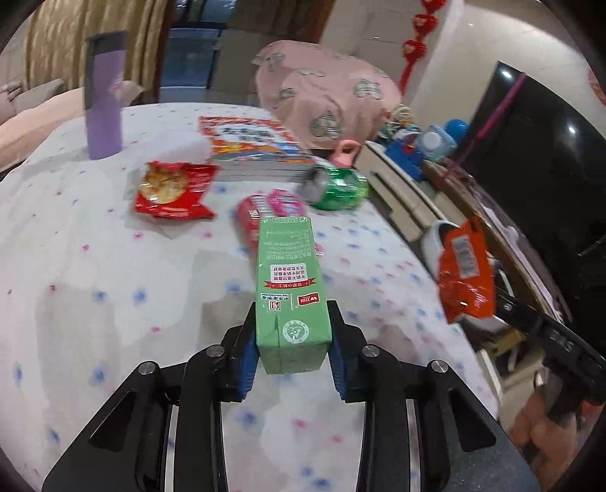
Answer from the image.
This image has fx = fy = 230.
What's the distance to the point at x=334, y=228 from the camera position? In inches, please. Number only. 10.9
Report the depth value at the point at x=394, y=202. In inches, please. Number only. 44.7
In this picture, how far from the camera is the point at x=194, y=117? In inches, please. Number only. 16.1
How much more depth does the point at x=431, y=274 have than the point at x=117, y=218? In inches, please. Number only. 3.0
